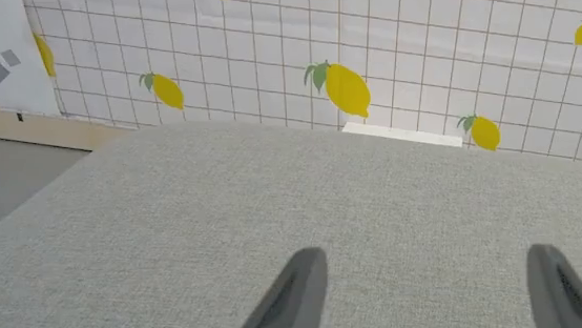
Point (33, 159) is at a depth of 107.8 cm.
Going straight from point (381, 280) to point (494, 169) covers 15.4 cm.
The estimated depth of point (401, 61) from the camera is 82.6 cm.
